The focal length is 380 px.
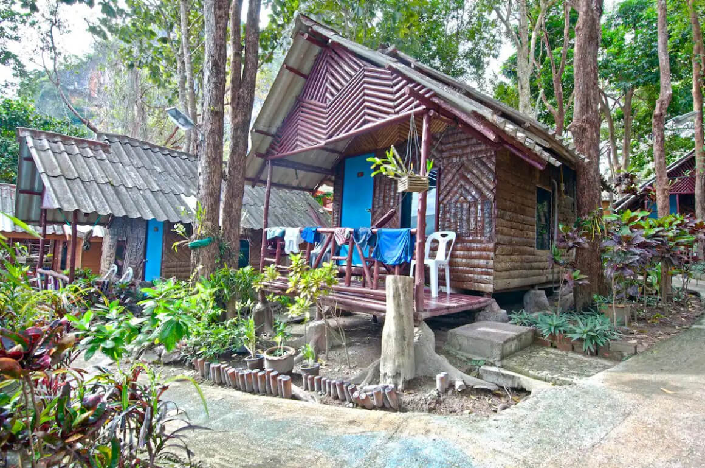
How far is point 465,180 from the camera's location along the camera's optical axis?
7.29 meters

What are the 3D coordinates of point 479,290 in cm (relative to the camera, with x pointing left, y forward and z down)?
(-225, 673, 100)

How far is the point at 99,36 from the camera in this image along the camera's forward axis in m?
11.4

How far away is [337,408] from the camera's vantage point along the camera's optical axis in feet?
12.2

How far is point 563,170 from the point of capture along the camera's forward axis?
9.20 metres

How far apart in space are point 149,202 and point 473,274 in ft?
25.7

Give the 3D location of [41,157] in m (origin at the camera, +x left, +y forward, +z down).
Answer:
(7.07, 8.64, -1.74)

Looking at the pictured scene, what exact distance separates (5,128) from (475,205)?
19784 millimetres

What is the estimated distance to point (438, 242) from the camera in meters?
7.39

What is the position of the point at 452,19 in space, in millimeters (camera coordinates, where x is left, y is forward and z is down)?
(-4514, 17188, -9686)

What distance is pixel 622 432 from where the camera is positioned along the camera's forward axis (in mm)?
2934

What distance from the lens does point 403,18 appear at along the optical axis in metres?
12.4

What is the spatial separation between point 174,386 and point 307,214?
933 centimetres

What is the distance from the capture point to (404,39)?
45.8 feet

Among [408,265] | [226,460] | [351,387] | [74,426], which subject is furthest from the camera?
[408,265]

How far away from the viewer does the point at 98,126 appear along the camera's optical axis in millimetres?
24250

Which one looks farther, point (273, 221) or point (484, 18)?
point (484, 18)

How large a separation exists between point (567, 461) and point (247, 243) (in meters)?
10.7

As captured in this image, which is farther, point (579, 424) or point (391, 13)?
point (391, 13)

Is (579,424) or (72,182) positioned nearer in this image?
(579,424)

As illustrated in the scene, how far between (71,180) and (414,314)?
27.3 ft

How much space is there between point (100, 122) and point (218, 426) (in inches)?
1043

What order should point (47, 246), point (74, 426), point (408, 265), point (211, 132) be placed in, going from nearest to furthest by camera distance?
point (74, 426), point (211, 132), point (408, 265), point (47, 246)
